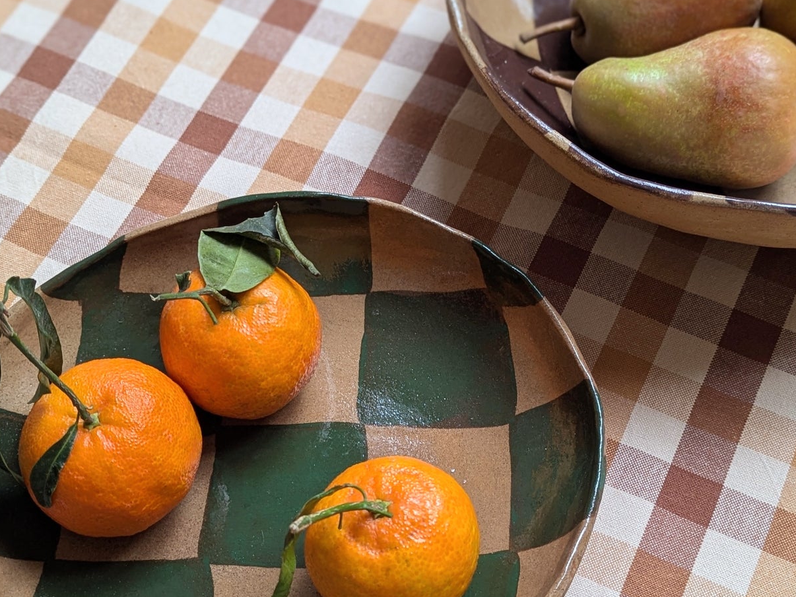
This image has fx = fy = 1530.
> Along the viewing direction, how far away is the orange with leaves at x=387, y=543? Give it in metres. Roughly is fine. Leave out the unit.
0.49
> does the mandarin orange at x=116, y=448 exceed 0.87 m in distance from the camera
No
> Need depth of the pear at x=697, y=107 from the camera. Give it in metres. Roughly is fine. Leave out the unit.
0.57
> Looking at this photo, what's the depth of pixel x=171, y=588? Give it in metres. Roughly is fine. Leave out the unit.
0.53
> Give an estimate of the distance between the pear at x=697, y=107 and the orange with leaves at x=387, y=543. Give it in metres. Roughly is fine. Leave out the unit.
0.20
